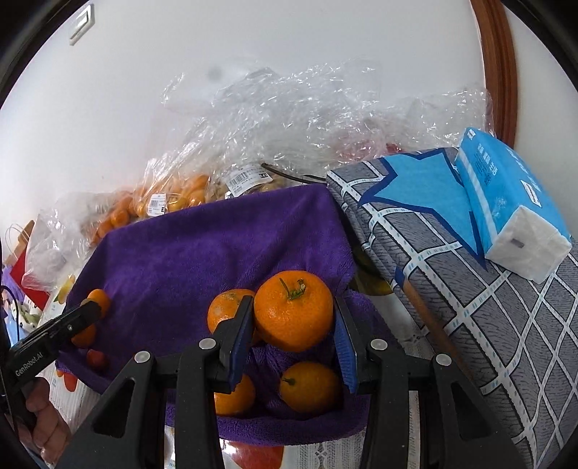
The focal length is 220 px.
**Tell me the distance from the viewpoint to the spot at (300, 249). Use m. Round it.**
0.19 m

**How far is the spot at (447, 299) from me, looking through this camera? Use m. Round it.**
0.09 m

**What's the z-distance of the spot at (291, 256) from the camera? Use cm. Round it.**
19 cm

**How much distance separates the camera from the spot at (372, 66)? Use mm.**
253 mm

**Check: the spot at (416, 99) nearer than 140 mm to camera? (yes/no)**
no

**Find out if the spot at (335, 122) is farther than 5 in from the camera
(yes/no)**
yes

